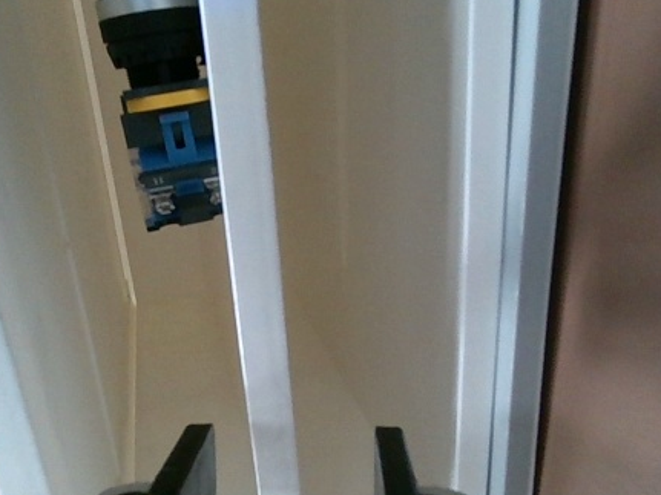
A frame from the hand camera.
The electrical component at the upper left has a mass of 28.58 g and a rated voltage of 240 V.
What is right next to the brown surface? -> The pale metallic frame edge on its left
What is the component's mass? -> 28.58 g
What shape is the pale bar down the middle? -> It is long, straight and narrow.
How much larger is the depth of the point at (169, 313) than that of the point at (3, 186) (millimetres)? A rough figure will do. Answer in JSON. -> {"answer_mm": 295}
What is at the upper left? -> It is a dark electrical component with blue and yellow parts and screw terminals.
Guess how far the spot at pixel (147, 80) is from the lens. Give it in millimetres. A rough figure will do. Answer in JSON. -> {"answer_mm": 164}
Which is closer to the camera if you compare the point at (258, 388) and the point at (466, 353)? Answer in JSON. -> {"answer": "point at (258, 388)"}
